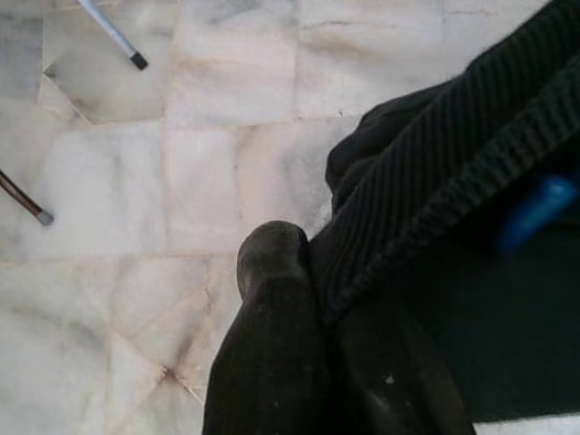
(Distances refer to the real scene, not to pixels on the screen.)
the point at column 202, row 310 to the point at column 175, row 138 straight line ... 34.1 cm.
less depth (the point at column 124, row 137 vs the point at column 106, row 428) ... The point at column 106, row 428.
lens-to-point at column 145, row 119 distance ... 90.1 cm.
depth at the point at column 175, row 138 ... 87.8 cm.
the point at column 283, row 34 / the point at column 124, row 137 distance ... 38.0 cm.
the point at column 283, row 34 z distance from camera ... 89.1 cm.
the point at column 202, row 310 z-depth ... 78.6 cm.
